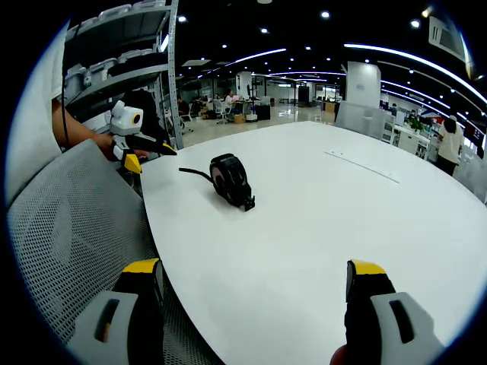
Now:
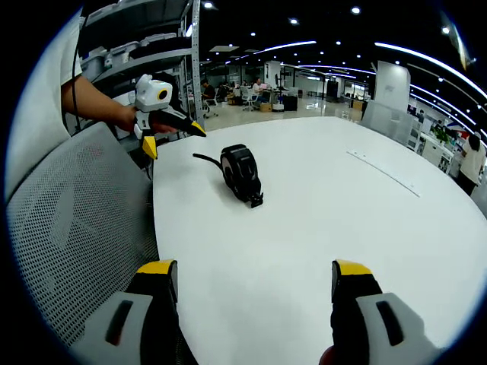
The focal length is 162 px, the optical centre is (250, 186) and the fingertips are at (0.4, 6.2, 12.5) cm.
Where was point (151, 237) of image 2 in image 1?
[148, 251]
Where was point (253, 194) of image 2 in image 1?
[245, 198]
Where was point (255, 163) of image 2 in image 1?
[244, 170]
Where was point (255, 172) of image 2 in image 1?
[245, 178]
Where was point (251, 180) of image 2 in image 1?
[242, 186]
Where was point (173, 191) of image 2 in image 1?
[164, 203]
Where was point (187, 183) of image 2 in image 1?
[177, 195]
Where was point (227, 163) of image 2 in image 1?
[218, 171]
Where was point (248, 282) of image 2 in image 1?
[248, 285]
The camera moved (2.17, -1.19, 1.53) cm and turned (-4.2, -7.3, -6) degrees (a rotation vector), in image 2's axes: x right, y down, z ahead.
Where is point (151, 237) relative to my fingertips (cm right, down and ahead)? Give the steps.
Match in image 1: (148, 251)
Lens distortion: too large to triangulate
Depth by eye ≈ 24.7 cm
Right of the camera ≈ -18.3 cm
Down from the camera ≈ 9.5 cm
Offset = (right, down, depth) − fingertips = (-18.3, 9.5, 24.7) − (0.4, 6.2, 12.5) = (-18.7, 3.3, 12.2) cm
Would closing now pinch that exact spot? no
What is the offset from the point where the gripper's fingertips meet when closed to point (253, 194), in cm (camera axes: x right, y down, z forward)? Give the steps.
Match in image 1: (245, 198)
Lens distortion: small
Corrected for the turn = (245, 198) rotated by (4.2, 7.3, 6) degrees = (265, 187)
Disparity in x = 265 − 253 = 12 px
Pixels from centre = 265 − 250 = 15 px
Depth = (focal length × move right − pixels from centre × move ahead) ÷ disparity = (162 × 2.17 − 15 × 1.53) ÷ 12 = (351.54 − 22.95) ÷ 12 = 328.59 ÷ 12 = 27.4 cm
Right of the camera ≈ 0.6 cm
Down from the camera ≈ 1.5 cm
Offset = (right, down, depth) − fingertips = (0.6, 1.5, 27.4) − (0.4, 6.2, 12.5) = (0.2, -4.7, 14.9) cm
Would closing now pinch that exact spot? no
